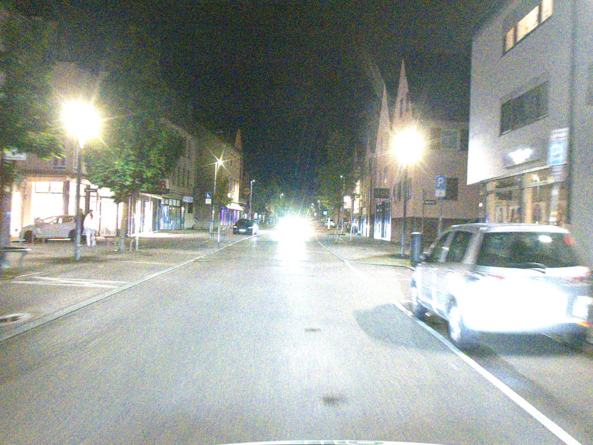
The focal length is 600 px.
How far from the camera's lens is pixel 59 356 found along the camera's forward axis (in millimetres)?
6788

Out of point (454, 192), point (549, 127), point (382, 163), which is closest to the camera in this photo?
point (549, 127)

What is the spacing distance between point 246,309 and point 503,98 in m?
15.0

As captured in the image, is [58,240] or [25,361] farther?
[58,240]

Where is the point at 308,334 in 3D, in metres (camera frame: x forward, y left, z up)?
(8.23, -0.17, -1.46)

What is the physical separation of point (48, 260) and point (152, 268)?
3.87 meters

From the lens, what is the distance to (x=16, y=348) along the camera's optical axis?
704 centimetres

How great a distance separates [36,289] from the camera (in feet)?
40.0

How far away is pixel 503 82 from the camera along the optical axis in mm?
21741

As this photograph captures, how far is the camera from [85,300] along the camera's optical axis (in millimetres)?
11123

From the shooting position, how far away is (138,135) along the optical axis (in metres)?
23.7

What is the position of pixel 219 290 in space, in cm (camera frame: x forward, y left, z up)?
(1329, 171, -144)

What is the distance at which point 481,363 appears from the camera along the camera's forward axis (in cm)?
694

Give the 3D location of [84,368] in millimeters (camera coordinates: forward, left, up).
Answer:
(6179, 2171, -1428)

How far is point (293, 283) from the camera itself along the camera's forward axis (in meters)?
15.1

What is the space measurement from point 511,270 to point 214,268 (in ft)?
45.2

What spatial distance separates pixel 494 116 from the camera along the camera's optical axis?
73.7 feet

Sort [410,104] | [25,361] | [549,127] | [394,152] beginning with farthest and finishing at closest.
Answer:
[394,152]
[410,104]
[549,127]
[25,361]

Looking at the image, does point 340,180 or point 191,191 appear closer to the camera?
point 340,180

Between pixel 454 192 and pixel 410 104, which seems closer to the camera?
pixel 454 192

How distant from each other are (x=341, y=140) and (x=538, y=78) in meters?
23.5

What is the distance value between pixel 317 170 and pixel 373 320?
31363mm

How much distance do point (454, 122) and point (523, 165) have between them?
17.4 metres
